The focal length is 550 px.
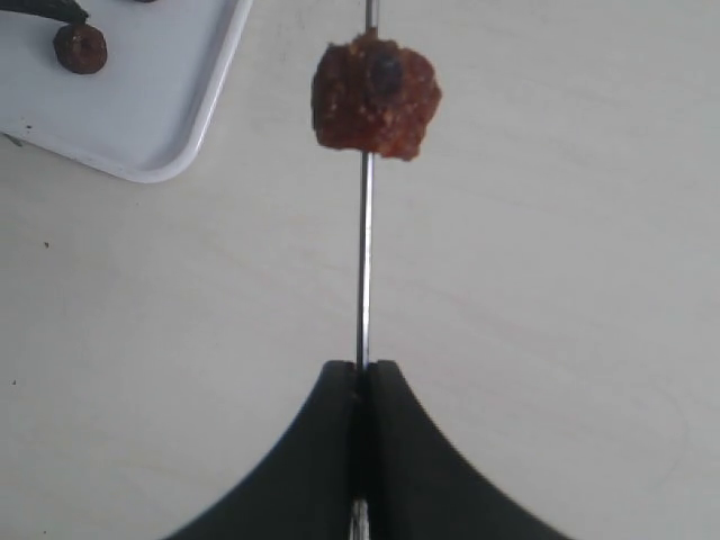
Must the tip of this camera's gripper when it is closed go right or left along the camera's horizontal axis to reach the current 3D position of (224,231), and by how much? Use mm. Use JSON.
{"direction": "left", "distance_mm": 70}

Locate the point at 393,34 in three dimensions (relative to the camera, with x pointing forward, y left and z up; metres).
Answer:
(0.278, -0.017, 0.108)

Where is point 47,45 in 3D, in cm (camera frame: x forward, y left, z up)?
(30.9, 17.1, 11.3)

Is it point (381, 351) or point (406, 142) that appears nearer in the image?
point (406, 142)

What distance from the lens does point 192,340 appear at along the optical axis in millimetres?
293

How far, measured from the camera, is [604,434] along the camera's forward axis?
259 millimetres

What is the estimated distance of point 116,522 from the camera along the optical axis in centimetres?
29.9

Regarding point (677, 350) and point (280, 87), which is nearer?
point (677, 350)

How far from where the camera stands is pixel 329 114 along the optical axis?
96mm

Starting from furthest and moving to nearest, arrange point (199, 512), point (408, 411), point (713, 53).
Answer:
point (199, 512)
point (713, 53)
point (408, 411)

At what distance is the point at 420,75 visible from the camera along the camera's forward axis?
0.097m

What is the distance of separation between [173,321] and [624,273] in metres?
0.226

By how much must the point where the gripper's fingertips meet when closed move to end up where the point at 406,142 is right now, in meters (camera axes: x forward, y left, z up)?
(-0.022, -0.009, 0.051)

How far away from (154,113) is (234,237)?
0.263 feet

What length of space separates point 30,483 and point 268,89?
0.251 meters

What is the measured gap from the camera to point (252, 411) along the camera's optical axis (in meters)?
0.287

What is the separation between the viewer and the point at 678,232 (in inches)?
10.06

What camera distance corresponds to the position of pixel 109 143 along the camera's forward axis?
0.302 metres

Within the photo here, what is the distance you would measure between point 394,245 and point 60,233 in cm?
18.4

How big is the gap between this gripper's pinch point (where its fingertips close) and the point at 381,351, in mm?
158

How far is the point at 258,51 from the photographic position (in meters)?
0.289

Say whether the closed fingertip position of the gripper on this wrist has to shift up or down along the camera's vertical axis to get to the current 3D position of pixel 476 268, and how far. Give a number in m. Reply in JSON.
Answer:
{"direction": "up", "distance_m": 0.023}

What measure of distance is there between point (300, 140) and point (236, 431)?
15.4 centimetres

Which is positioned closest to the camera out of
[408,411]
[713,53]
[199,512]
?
[408,411]

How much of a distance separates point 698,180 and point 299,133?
0.621 ft

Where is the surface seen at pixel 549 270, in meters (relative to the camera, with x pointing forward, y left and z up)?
(0.264, -0.091, -0.010)

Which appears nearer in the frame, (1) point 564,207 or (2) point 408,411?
(2) point 408,411
